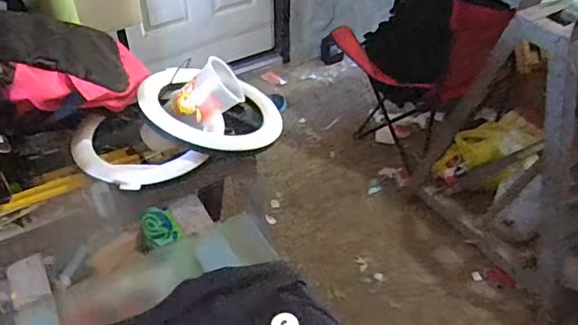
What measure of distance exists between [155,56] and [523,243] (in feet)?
5.87

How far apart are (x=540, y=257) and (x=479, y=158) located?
46.1 cm

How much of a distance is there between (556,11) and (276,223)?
46.22 inches

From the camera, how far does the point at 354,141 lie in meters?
2.45

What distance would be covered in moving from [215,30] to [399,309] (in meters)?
1.63

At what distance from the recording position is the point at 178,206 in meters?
0.83

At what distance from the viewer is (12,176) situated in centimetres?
81.1

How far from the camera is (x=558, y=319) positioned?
5.566 feet

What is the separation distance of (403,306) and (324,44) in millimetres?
1512

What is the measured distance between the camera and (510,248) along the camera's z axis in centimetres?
178.8

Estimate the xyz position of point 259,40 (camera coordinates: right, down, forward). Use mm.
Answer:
(-157, -644, 2782)

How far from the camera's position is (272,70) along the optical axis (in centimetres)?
281.7

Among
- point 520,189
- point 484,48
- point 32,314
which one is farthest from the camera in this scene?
point 520,189

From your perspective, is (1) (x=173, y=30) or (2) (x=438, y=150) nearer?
(2) (x=438, y=150)

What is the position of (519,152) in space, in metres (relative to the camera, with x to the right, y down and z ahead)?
(0.908, -0.039, 2.098)

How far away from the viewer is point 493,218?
1.90 meters

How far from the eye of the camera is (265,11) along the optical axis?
2.72 meters

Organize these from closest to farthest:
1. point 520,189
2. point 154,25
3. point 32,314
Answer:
point 32,314 → point 520,189 → point 154,25

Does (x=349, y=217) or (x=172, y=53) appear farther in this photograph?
(x=172, y=53)

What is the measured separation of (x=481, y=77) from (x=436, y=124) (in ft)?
1.24

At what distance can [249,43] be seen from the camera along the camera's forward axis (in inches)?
109.01

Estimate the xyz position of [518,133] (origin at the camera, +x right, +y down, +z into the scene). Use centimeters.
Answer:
(92.9, -11.7, 215.5)

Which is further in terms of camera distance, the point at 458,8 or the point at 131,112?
the point at 458,8
